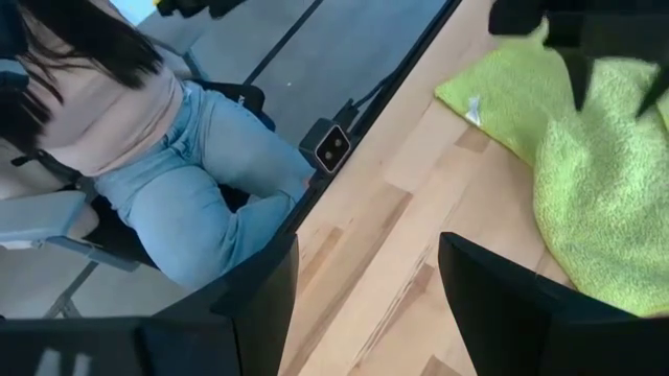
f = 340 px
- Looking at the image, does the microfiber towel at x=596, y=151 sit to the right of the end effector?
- yes
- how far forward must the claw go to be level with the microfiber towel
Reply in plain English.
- The fingertips would draw even with the microfiber towel after a forward move of 20.3 centimetres.
